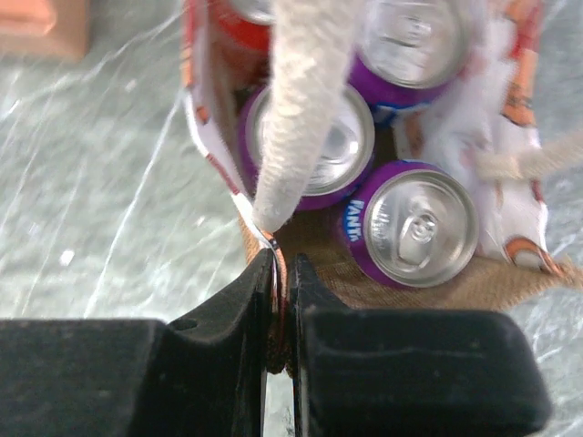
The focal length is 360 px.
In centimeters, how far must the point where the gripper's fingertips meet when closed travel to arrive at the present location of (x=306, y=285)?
4.6

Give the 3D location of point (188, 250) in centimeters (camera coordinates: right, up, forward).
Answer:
(-8.2, -2.6, 26.5)

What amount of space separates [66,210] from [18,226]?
3.5cm

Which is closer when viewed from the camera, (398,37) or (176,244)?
(398,37)

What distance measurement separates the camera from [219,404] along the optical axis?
57 millimetres

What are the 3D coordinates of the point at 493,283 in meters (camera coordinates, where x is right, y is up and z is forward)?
(0.092, -0.032, 0.167)

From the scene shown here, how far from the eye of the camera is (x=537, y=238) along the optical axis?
6.43 inches

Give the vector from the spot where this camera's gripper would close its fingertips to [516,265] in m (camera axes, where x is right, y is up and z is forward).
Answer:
(0.107, -0.007, 0.019)

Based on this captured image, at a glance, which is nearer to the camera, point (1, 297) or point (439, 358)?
point (439, 358)

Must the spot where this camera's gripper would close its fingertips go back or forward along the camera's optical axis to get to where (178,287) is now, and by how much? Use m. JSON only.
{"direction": "forward", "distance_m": 0.115}

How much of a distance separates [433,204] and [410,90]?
0.178 feet

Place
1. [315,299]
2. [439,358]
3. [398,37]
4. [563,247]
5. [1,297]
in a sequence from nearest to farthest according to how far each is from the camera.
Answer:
1. [439,358]
2. [315,299]
3. [398,37]
4. [1,297]
5. [563,247]

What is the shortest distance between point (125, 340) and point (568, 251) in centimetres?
36.7

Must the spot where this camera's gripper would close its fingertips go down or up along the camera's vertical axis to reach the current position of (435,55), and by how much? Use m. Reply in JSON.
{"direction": "up", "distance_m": 0.092}

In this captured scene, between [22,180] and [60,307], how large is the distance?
3.69 inches

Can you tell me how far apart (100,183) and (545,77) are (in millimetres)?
359

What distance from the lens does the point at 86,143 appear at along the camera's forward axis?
0.253 metres

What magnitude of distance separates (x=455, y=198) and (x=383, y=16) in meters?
0.089

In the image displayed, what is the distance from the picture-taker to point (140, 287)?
262mm

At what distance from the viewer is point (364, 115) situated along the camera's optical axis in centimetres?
16.6

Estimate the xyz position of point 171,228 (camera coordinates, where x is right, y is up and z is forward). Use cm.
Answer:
(-9.3, -1.0, 26.3)

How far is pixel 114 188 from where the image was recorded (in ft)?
0.842

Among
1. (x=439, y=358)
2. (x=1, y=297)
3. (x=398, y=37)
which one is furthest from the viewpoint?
(x=1, y=297)

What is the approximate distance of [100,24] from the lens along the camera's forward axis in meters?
0.250

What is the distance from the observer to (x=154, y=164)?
0.259m

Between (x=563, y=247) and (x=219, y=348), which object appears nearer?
(x=219, y=348)

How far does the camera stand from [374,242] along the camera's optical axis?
164 millimetres
